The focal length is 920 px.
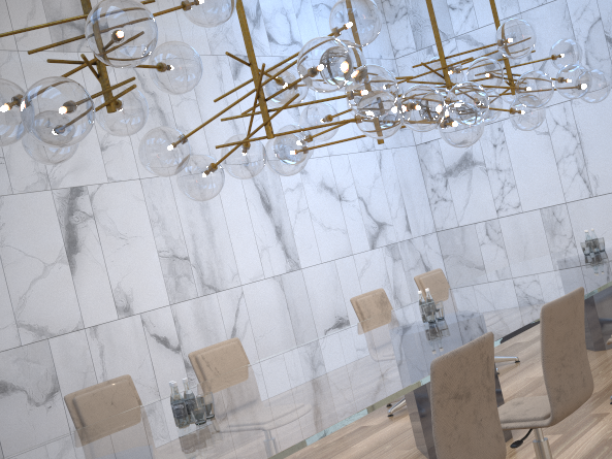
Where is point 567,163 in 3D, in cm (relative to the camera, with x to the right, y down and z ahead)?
(331, -84, 1141)

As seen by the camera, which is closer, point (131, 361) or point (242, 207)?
point (131, 361)

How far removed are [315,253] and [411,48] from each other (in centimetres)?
363

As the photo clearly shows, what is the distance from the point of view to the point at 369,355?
513 centimetres

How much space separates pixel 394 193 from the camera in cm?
1217

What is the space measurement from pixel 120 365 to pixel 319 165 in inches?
151

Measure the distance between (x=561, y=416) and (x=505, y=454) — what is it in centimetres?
59

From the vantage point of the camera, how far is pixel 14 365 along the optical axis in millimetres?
7617

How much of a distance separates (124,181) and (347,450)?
3.63 m

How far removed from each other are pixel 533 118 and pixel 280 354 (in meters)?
2.61

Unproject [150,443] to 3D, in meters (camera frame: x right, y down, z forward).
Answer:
(-0.68, 0.94, 4.11)

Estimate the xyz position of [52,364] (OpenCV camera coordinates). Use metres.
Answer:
(-2.12, 1.14, 7.87)

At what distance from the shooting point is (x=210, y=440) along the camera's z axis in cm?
380

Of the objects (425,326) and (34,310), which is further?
(34,310)

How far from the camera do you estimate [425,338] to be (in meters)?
5.24

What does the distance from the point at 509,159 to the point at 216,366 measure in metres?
6.76

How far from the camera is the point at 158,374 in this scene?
868 centimetres

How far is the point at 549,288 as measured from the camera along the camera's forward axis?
6228 mm

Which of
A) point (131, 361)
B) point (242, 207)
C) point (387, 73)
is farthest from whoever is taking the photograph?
point (242, 207)

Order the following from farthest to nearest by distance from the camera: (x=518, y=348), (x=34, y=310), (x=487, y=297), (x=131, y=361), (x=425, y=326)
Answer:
(x=518, y=348) > (x=131, y=361) > (x=34, y=310) > (x=487, y=297) > (x=425, y=326)

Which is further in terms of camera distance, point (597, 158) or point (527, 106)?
point (597, 158)

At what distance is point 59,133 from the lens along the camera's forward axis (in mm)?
3621

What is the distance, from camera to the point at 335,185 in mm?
11247
